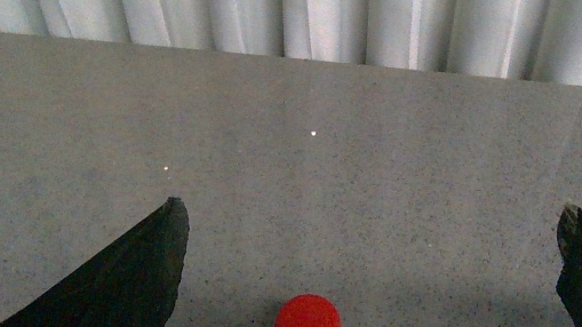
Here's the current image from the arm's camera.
The distance separating the red-capped button seen at 308,325 from the fingertips is 7.4 in.
